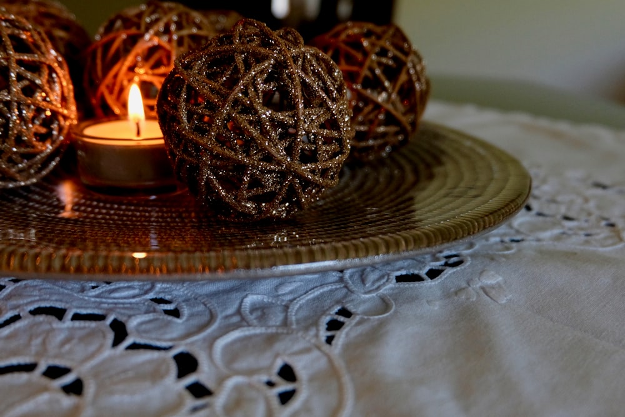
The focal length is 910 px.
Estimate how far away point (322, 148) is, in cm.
29.5
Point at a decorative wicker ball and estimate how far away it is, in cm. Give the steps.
Location: (256, 122)
Edge pixels: (213, 38), (297, 209)
Size in the image = √((297 − 213)² + (209 − 38)²) = 191 px
True size ≈ 6.1 cm
Depth = focal length × true size / size in the image = 910 × 6.1 / 191 = 29.1 cm
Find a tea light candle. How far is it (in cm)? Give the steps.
Location: (123, 150)
Edge pixels: (74, 140), (168, 159)
Size in the image = √((168 − 74)² + (159 − 140)²) = 96 px
True size ≈ 3.5 cm
Depth = focal length × true size / size in the image = 910 × 3.5 / 96 = 33.2 cm
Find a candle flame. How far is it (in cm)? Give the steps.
Location: (135, 109)
Edge pixels: (133, 83), (139, 138)
Size in the image = √((139 − 133)² + (138 − 83)²) = 55 px
True size ≈ 2.1 cm
Depth = focal length × true size / size in the image = 910 × 2.1 / 55 = 34.7 cm
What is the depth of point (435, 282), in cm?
29.5
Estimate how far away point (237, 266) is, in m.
0.264
